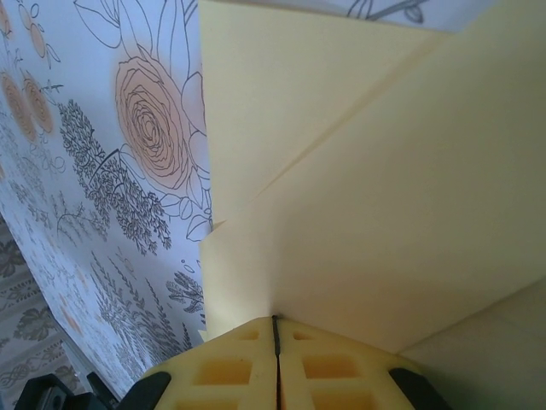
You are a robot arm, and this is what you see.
* **depth reading for pixel (127, 26):** 0.086m
* **distance from pixel (229, 127) to pixel (275, 180):** 0.016m
* **farthest of pixel (275, 180) and pixel (16, 90):** pixel (16, 90)
* **3D distance between pixel (531, 312) and pixel (489, 128):** 0.028m
* **measured depth of pixel (531, 312):** 0.048m
* **pixel (229, 127) range from camera:** 0.074m
* **depth at pixel (489, 128):** 0.042m
* **pixel (20, 66) camera depth:** 0.156m
